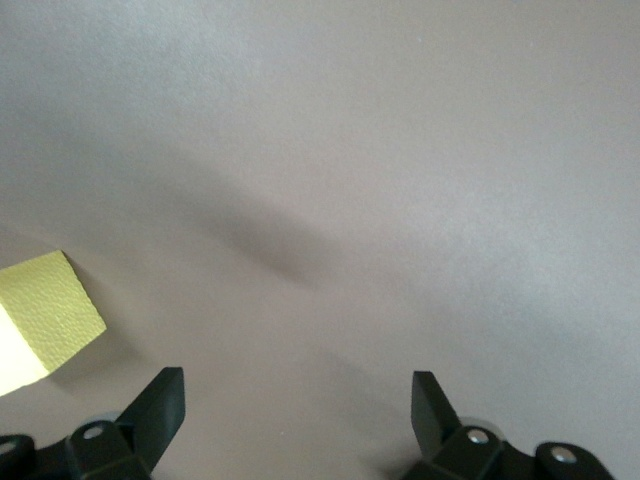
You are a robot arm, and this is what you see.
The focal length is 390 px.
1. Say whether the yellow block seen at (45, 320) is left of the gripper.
yes
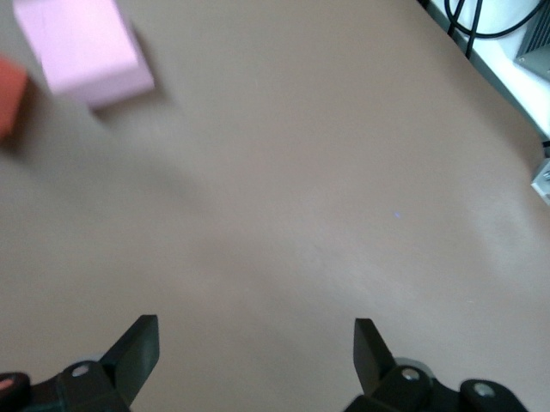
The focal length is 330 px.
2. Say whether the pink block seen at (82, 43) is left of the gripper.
yes
